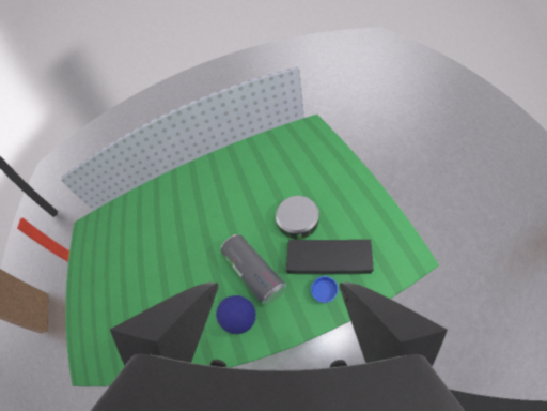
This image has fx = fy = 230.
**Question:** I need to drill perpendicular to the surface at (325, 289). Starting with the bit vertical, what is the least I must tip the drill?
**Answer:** 0°

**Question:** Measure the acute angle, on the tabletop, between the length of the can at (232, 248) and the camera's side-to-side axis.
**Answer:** 50°

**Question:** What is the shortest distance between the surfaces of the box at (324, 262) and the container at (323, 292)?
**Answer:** 1 centimetre

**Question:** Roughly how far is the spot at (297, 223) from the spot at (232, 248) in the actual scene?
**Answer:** 13 centimetres

